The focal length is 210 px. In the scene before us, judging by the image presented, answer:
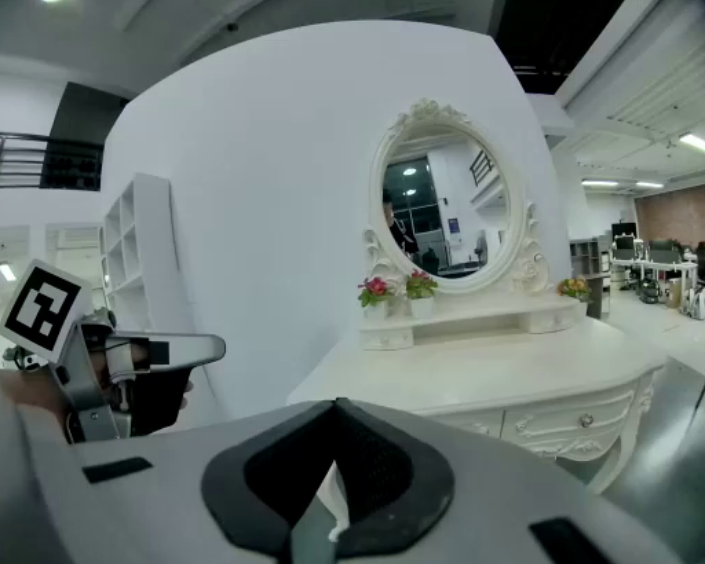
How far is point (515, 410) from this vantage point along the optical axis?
313 millimetres

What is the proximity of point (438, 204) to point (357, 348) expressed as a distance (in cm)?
59.0

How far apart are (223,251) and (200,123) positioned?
0.877 metres

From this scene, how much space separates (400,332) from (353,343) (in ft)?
0.698

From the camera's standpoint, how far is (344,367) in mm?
581

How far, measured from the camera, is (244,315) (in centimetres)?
97.0

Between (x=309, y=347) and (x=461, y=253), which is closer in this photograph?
(x=461, y=253)

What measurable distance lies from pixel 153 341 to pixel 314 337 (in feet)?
2.599

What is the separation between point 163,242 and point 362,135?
1.298m

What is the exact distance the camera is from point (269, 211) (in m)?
0.863

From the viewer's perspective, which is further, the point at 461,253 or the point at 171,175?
the point at 171,175

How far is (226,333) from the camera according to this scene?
1.028m

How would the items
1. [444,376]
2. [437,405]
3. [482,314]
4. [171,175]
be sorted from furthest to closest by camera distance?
1. [171,175]
2. [482,314]
3. [444,376]
4. [437,405]

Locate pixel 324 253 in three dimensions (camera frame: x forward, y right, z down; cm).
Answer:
(82.3, -11.2, -11.4)

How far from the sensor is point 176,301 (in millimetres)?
1060

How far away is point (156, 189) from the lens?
3.172 feet

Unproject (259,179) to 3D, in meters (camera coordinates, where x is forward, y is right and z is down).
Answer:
(0.859, -0.420, -0.480)

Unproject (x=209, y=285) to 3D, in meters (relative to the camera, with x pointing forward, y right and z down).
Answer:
(1.023, -0.802, 0.011)

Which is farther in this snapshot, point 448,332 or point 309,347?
point 309,347

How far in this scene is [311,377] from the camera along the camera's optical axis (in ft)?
1.811

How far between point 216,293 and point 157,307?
0.429 meters

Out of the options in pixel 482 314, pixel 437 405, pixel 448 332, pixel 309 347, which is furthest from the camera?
pixel 309 347

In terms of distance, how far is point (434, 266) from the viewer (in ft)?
2.403
